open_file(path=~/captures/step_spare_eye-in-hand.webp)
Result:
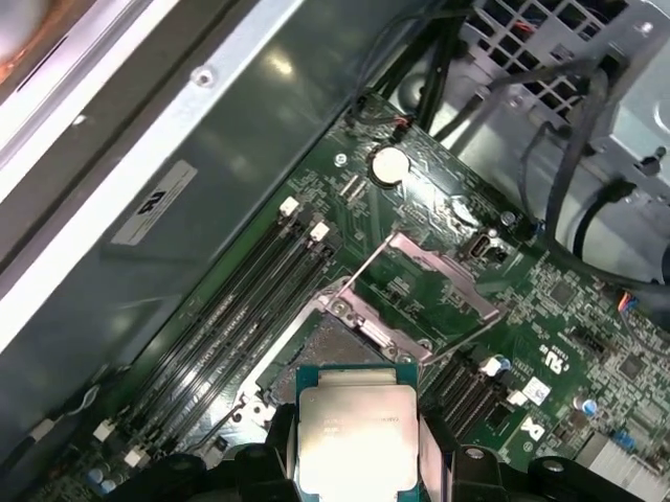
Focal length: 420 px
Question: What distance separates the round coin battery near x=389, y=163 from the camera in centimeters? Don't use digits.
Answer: twenty-three centimetres

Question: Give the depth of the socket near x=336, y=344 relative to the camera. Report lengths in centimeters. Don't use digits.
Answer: twenty-three centimetres

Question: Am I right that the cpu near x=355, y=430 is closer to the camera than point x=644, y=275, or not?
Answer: yes

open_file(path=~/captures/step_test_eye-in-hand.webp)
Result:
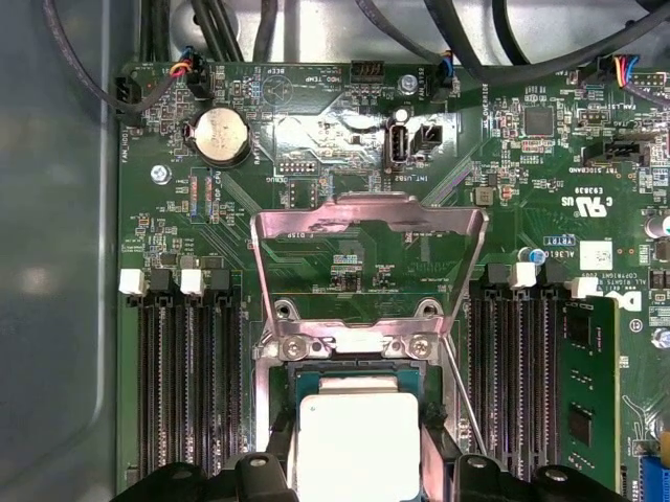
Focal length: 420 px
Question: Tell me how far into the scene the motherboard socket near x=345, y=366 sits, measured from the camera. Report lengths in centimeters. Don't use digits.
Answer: fifteen centimetres

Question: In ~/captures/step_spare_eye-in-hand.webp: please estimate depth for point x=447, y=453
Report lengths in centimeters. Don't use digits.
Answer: eleven centimetres

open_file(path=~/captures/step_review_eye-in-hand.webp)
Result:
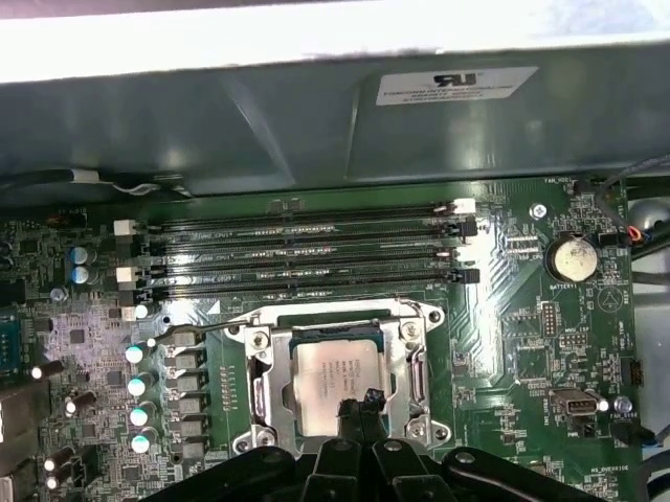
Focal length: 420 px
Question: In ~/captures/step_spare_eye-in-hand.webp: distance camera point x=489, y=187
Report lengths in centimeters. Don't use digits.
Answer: twenty-four centimetres

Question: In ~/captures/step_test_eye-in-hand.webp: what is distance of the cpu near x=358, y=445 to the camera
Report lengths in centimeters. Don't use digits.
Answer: fourteen centimetres

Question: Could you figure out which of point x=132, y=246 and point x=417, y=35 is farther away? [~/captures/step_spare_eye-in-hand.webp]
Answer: point x=417, y=35

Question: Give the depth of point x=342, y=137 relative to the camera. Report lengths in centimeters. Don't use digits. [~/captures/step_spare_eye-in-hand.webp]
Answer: twenty-three centimetres

